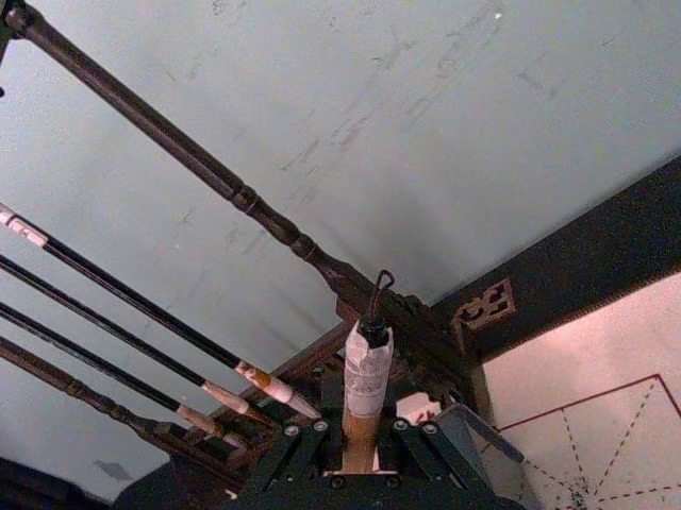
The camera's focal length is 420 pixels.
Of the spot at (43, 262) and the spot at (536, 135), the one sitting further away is the spot at (43, 262).
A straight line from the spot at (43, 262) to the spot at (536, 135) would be 0.484 m long.
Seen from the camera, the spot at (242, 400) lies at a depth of 0.311 m.
